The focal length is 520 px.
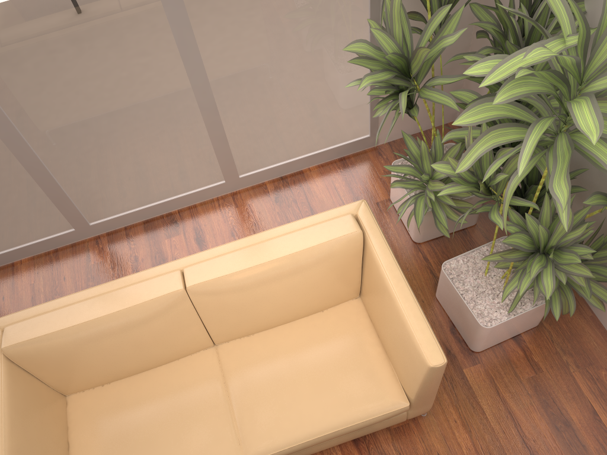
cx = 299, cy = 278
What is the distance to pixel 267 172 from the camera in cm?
350

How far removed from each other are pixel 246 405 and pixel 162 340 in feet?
1.57

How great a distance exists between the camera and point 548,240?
6.13ft

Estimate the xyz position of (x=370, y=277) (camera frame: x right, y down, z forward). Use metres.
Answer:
(0.32, 0.00, 2.37)

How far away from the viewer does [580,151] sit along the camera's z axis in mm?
1527

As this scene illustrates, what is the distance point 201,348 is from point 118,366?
38 cm

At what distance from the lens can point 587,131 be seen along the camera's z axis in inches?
46.6

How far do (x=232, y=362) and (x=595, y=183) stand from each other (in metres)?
1.92

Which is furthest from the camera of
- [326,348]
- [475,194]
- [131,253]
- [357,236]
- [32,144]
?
[131,253]

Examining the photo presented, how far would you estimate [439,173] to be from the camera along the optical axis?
98.5 inches

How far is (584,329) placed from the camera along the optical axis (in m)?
2.79

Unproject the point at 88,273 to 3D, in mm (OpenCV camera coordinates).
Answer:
(-1354, -31, 3356)

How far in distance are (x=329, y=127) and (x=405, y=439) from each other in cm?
195

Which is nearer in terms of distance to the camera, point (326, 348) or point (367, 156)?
point (326, 348)

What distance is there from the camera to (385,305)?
225 centimetres

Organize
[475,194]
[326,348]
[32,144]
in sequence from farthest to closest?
[32,144] → [326,348] → [475,194]

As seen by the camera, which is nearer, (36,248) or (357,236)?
(357,236)

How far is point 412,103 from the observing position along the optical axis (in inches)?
101

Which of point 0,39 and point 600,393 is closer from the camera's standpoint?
point 0,39

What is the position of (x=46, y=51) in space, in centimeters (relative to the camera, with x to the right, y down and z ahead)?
(-117, -105, 243)

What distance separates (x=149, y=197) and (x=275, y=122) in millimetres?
946

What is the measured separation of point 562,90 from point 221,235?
236cm

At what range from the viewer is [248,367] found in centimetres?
246
